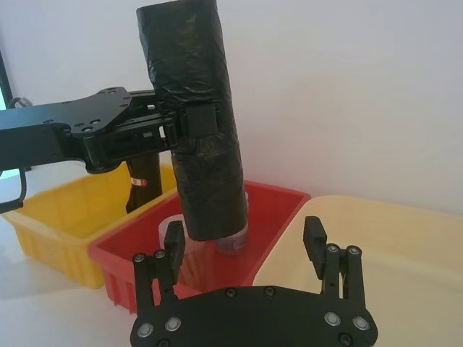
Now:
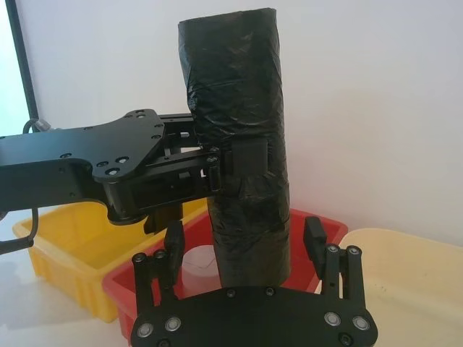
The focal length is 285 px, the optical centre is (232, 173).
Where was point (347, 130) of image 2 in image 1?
[308, 107]
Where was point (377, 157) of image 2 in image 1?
[335, 131]
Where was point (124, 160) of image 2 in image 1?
[96, 122]
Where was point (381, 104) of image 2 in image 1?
[335, 82]
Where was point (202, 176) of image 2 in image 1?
[163, 135]
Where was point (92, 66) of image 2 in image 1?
[68, 57]
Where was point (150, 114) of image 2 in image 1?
[120, 91]
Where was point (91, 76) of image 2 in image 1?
[67, 66]
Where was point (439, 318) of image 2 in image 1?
[388, 267]
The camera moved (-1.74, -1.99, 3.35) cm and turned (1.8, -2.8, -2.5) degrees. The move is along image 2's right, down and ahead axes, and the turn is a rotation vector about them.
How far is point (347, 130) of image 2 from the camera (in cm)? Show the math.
Same point in image 1: (308, 107)
Lens distortion: small
With the camera's turn undone = (308, 107) rotated by (-1.8, 2.8, 2.5) degrees = (325, 119)
Disparity in x = 325 - 347 = -22 px
Pixels from centre = 325 - 232 = 93 px
Depth = (focal length * move right - pixels from centre * move ahead) / disparity = (285 * (-1.74) - 93 * 3.35) / (-22) = (-495.9 - 311.55) / (-22) = -807.45 / (-22) = 36.7 cm
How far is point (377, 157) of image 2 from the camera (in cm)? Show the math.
Same point in image 1: (335, 131)
Lens distortion: small
With the camera's turn undone = (335, 131) rotated by (-1.8, 2.8, 2.5) degrees = (352, 144)
Disparity in x = 352 - 377 = -25 px
Pixels from centre = 352 - 232 = 120 px
Depth = (focal length * move right - pixels from centre * move ahead) / disparity = (285 * (-1.74) - 120 * 3.35) / (-25) = (-495.9 - 402) / (-25) = -897.9 / (-25) = 35.9 cm
